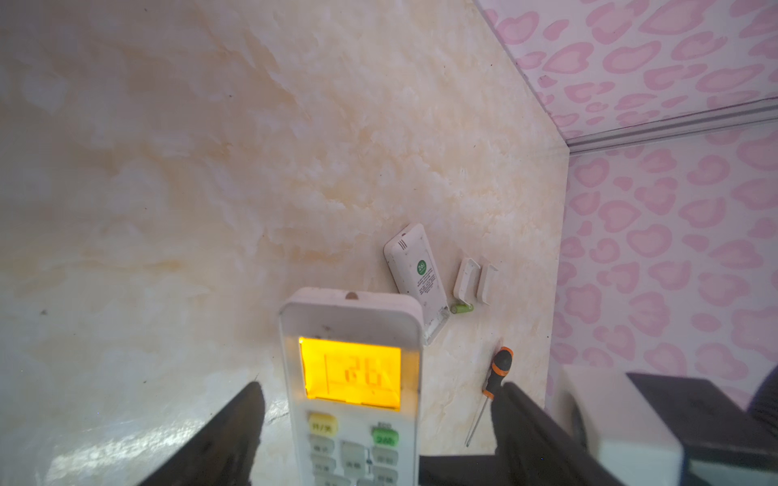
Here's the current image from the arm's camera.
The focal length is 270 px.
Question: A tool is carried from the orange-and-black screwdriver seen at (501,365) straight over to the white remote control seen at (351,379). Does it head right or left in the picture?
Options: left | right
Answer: left

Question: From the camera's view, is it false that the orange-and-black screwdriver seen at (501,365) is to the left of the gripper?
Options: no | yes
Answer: yes

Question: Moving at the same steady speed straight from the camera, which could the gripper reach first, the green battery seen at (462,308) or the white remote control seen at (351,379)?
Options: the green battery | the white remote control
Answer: the white remote control

